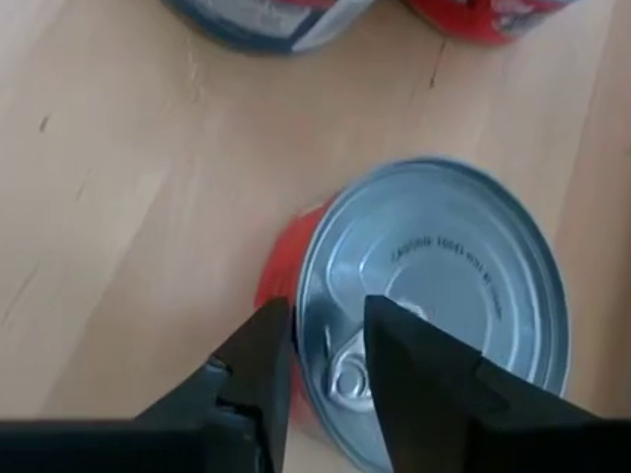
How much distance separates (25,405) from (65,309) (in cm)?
2.4

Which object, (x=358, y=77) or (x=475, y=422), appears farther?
(x=358, y=77)

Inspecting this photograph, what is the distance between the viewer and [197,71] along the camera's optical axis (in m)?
0.142

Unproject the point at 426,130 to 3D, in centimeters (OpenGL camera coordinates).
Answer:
(3.9, 3.8, -17.9)

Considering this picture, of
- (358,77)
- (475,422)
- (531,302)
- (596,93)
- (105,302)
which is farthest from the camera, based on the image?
(596,93)

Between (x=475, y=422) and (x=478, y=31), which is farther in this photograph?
(x=478, y=31)

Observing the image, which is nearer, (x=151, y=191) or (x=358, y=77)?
(x=151, y=191)

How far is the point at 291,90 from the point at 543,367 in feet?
0.364

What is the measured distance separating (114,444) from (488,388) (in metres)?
0.052

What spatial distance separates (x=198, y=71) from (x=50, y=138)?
4.7cm

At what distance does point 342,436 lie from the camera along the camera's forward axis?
11.2cm

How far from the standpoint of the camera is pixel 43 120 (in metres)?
0.120

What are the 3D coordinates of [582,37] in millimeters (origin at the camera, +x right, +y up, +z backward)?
(121, 91, -231)

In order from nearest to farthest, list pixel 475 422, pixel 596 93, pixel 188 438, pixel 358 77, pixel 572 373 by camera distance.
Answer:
pixel 188 438, pixel 475 422, pixel 358 77, pixel 572 373, pixel 596 93

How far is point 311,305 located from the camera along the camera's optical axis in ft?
0.373

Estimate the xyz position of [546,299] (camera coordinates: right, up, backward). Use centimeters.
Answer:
(6.5, -1.8, -14.2)

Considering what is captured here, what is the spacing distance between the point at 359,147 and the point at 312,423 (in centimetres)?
8.9

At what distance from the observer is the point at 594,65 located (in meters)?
0.231

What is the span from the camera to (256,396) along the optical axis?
0.066 meters

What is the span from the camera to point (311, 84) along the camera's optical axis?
0.524 ft

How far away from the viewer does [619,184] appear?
22.3 centimetres

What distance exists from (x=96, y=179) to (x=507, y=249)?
0.114m

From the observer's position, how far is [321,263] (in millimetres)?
117
